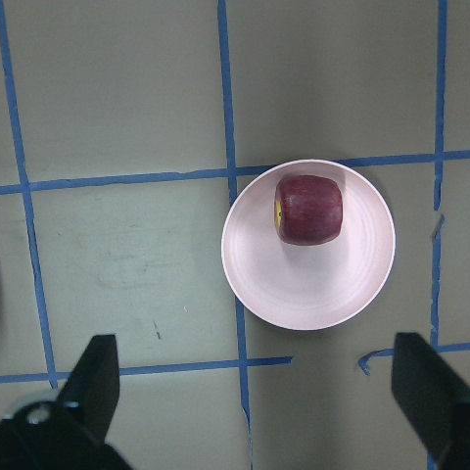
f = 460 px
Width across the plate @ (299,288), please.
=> 19.7 centimetres
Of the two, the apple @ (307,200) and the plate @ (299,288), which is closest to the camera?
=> The apple
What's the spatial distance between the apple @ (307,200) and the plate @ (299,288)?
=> 13.5 centimetres
